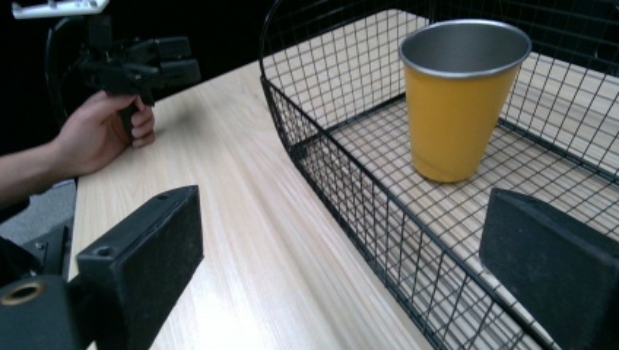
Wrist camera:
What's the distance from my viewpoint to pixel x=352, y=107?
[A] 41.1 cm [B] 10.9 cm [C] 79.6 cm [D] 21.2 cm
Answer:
[A] 41.1 cm
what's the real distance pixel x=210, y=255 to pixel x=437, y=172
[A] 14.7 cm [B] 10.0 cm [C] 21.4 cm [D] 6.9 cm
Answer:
[C] 21.4 cm
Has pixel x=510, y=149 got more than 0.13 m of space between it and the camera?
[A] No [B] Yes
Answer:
[B] Yes
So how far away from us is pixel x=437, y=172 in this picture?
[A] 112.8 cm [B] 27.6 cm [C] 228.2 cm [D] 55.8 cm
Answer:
[B] 27.6 cm
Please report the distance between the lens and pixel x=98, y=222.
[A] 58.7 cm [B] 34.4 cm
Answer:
[B] 34.4 cm
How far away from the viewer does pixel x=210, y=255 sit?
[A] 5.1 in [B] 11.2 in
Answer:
[B] 11.2 in
